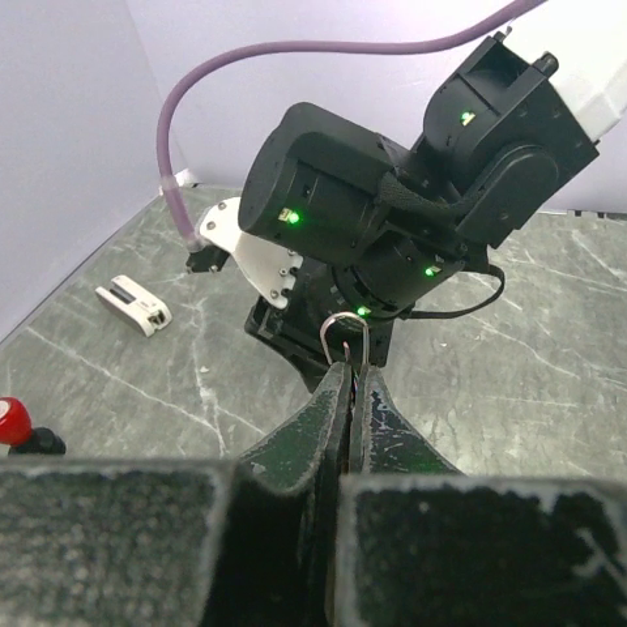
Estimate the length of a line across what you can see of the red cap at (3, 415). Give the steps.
True span ≈ 3.8 cm
Endpoints: (3, 397), (3, 443)
Apparent span = 443 - 397 = 46 px
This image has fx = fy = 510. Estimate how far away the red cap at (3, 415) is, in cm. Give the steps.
Depth = focal length * true span / apparent span = 510 * 3.8 / 46 = 42.1 cm
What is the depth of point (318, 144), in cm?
23.1
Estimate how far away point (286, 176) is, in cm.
23.4
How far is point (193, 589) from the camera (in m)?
0.032
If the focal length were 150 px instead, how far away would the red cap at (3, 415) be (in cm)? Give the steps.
Depth = focal length * true span / apparent span = 150 * 3.8 / 46 = 12.4 cm
